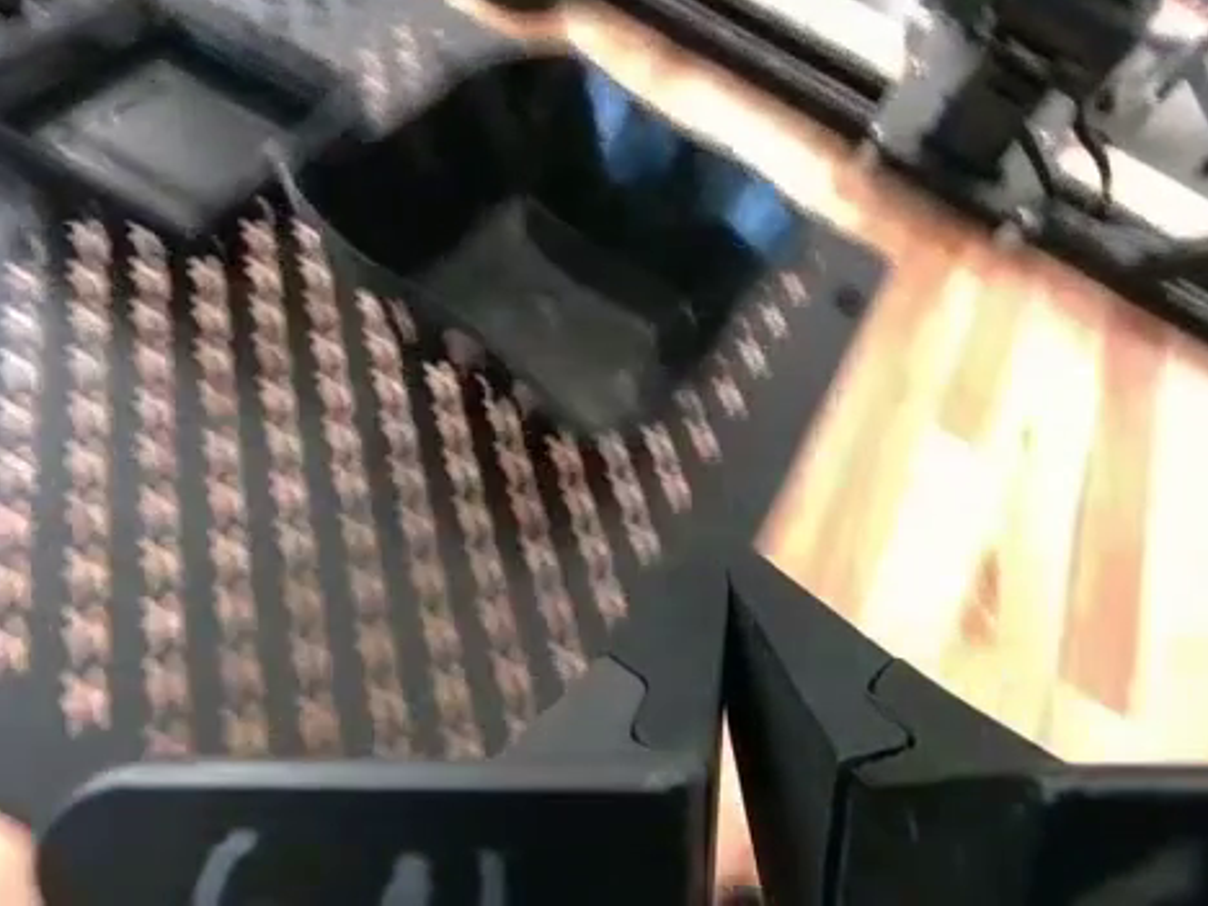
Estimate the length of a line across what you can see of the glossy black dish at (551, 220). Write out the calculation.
True size: about 8.5 cm
Edge pixels: (398, 126), (717, 337)
Size in the image = sqrt((717 - 398)^2 + (337 - 126)^2) = 382 px
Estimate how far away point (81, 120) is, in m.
0.18
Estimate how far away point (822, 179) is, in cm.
52.3
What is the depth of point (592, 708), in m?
0.06
